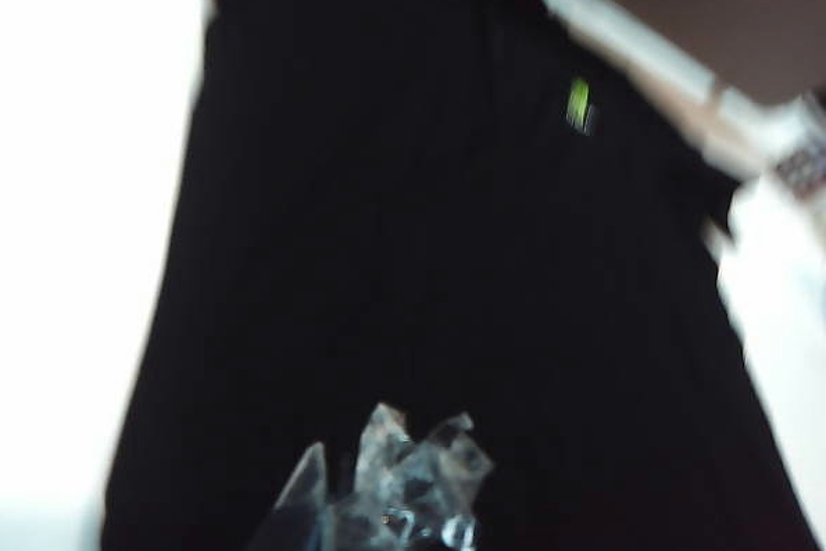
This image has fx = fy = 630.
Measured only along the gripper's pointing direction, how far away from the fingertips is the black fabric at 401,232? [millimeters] Roughly 247 mm
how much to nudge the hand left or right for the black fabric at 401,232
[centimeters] 1.2 cm right
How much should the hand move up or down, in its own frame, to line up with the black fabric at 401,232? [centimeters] 9.7 cm down
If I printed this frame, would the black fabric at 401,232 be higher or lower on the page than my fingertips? Higher
